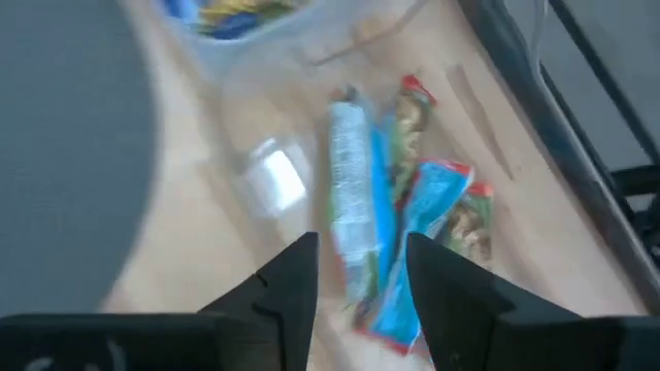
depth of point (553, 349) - 46 millimeters
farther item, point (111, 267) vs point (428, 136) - point (428, 136)
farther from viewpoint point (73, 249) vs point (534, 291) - point (534, 291)
